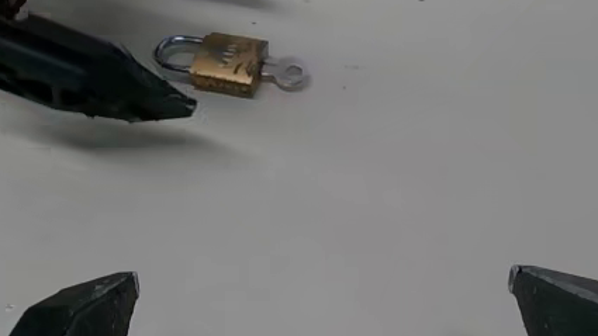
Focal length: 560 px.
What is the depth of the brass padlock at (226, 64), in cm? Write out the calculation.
Real size: about 5.8 cm
Endpoints: (155, 54), (306, 76)
Size in pixels = sqrt((306 - 155)^2 + (76 - 54)^2) = 153 px
Distance from the camera = focal length * real size / size in pixels = 560 * 5.8 / 153 = 21.2 cm
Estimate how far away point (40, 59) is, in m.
0.157
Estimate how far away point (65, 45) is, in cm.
15.6
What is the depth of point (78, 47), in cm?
15.6
